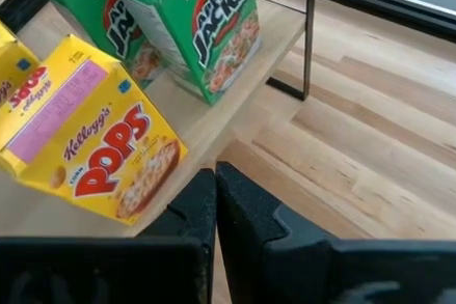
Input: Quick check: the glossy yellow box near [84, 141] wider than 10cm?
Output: No.
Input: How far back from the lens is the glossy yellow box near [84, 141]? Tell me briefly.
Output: It's about 17.2cm away.
